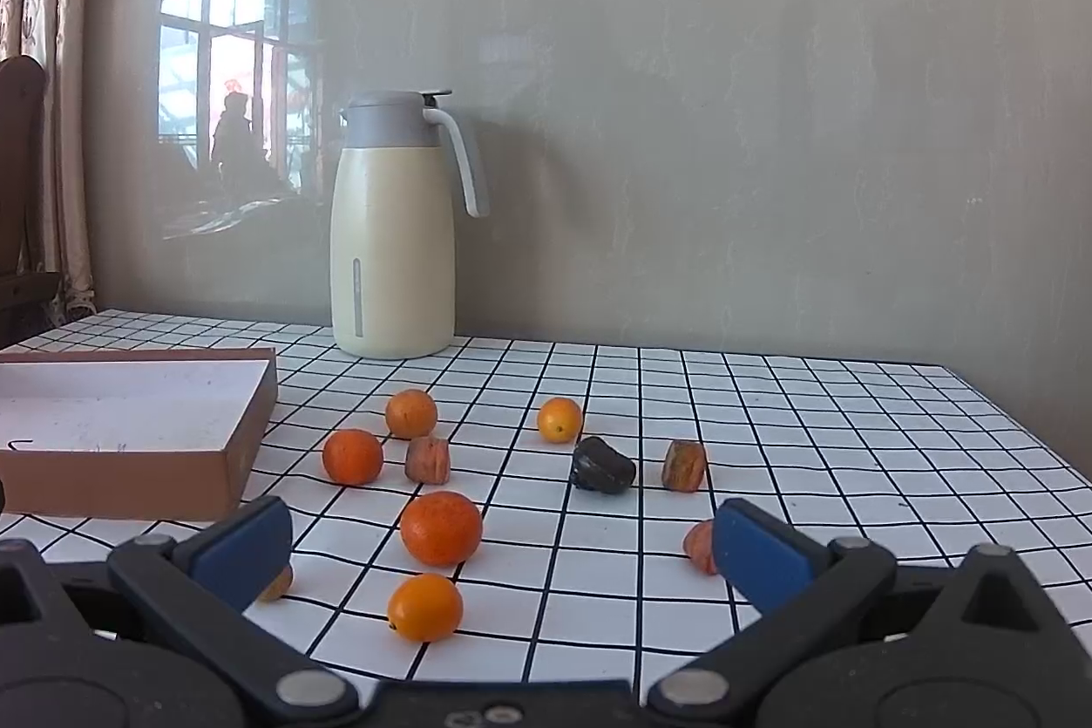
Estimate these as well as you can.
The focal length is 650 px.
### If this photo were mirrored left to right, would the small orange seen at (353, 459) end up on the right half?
Yes

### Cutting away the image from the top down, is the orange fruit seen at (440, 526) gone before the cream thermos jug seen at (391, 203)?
No

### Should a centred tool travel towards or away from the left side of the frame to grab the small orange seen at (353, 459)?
Towards

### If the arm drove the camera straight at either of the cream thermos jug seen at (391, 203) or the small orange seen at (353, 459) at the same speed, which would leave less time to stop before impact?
The small orange

